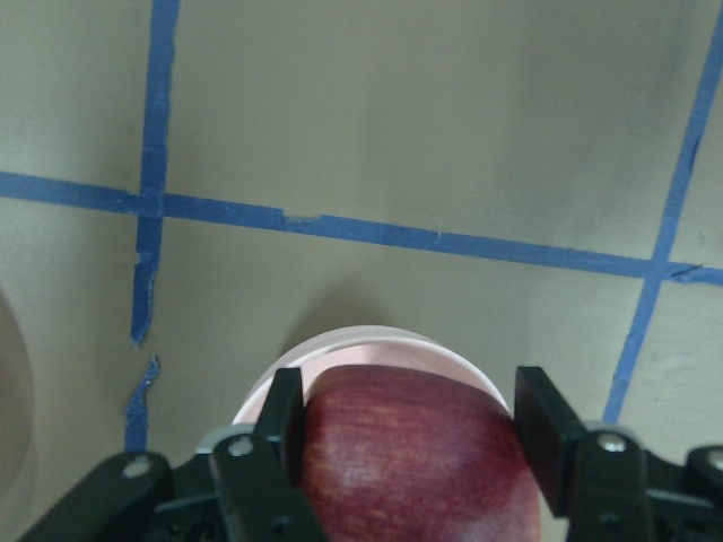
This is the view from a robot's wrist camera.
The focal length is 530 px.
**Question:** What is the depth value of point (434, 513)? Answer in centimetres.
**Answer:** 11.9cm

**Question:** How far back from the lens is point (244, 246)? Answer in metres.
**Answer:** 0.231m

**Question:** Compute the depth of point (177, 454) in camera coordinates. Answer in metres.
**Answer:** 0.250m

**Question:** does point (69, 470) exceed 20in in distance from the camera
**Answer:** no

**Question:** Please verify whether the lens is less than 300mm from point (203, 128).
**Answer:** yes

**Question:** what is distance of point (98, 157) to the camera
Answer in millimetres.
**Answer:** 212mm

